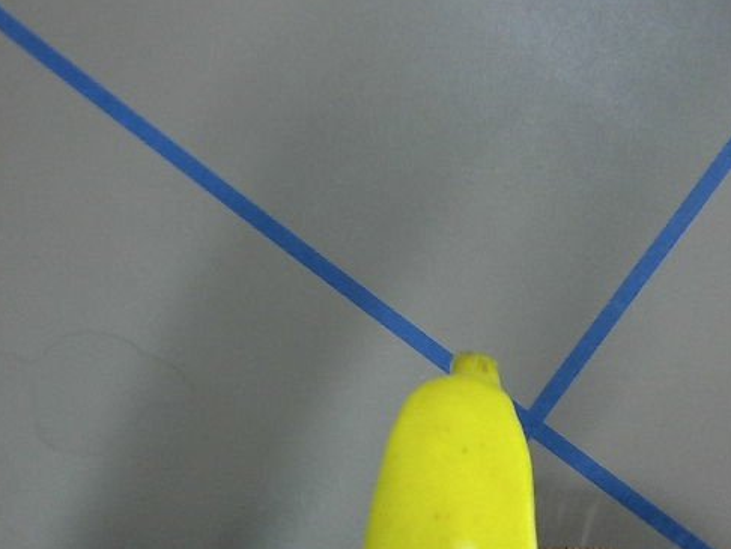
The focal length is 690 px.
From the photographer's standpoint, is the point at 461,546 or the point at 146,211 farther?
the point at 146,211

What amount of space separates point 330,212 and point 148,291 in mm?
106

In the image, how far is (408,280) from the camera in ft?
1.224

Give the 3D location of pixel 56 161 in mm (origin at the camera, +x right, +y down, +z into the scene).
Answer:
(-166, -61, 374)

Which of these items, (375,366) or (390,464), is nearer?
(390,464)

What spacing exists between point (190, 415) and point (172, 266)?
80 mm

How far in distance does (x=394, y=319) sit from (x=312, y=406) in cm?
6.4

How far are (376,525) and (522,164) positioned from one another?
0.270 metres

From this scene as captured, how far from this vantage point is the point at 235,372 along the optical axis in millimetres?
375

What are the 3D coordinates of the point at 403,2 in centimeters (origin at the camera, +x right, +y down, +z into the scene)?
(2.1, -14.7, 37.0)

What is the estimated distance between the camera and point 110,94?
373 mm

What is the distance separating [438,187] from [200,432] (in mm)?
183

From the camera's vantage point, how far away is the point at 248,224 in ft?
1.226

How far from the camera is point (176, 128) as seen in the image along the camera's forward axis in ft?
1.223

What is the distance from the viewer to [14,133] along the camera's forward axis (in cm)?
37.4

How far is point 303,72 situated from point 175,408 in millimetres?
193

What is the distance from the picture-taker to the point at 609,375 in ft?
1.222

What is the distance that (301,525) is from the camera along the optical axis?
376mm

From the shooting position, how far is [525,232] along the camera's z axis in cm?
37.2

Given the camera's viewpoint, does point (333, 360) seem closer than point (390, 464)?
No

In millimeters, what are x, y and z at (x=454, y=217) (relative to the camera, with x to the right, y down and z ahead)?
(48, -31, 372)
